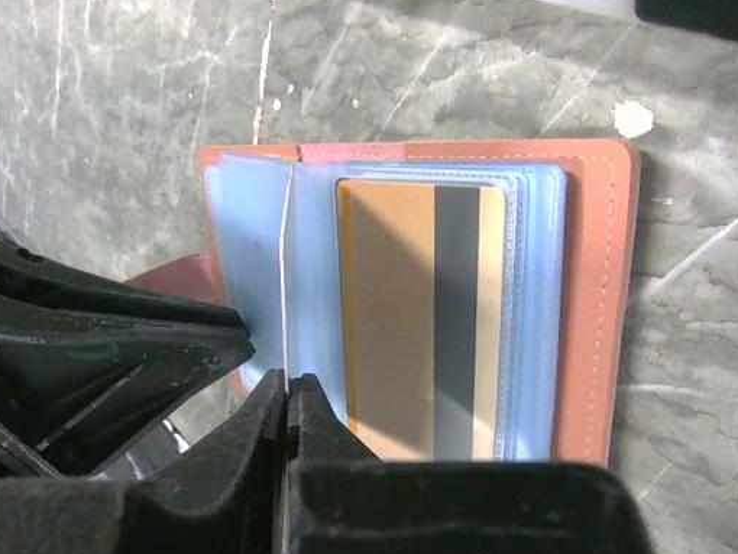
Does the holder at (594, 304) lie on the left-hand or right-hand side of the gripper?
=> right
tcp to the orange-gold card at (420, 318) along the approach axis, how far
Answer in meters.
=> 0.014
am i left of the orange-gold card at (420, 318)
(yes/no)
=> yes
